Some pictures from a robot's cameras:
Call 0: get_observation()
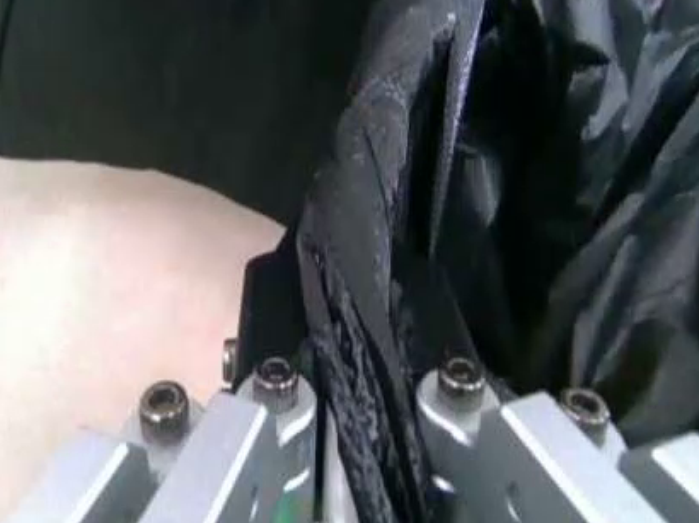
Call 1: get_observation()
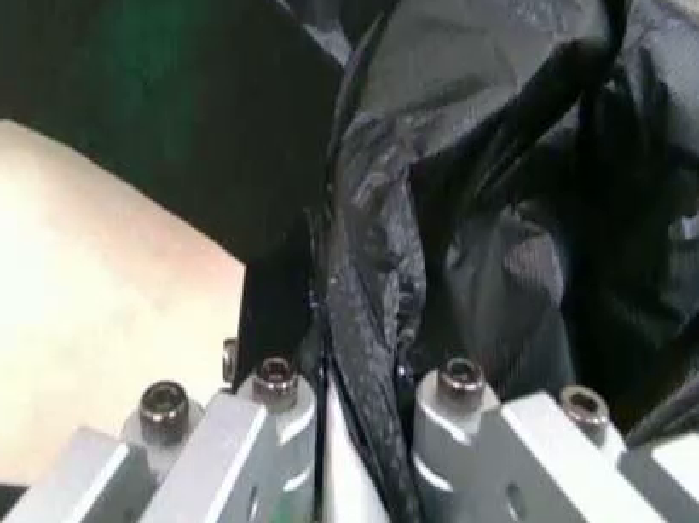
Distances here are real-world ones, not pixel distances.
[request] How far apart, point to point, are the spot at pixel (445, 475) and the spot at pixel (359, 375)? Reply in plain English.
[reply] My estimate is 0.7 in.
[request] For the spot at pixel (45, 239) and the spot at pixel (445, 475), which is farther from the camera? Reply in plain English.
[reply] The spot at pixel (45, 239) is the farther one.
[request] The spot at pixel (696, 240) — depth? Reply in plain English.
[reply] That's 6.0 in.
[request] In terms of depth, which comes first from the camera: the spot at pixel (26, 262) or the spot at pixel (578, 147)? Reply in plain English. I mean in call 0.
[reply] That's the spot at pixel (578, 147).
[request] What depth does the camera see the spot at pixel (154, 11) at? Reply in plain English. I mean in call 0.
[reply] That's 8.6 in.
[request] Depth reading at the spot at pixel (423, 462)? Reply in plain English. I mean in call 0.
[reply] I'd say 3.6 in.
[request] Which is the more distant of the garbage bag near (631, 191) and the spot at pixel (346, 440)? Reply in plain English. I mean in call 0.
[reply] I think the garbage bag near (631, 191).
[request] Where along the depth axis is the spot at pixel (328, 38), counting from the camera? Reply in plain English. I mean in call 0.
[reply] Around 10.6 in.
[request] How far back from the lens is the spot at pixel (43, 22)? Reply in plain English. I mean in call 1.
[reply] That's 9.3 in.
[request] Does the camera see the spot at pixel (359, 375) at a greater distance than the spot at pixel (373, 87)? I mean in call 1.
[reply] Nope.
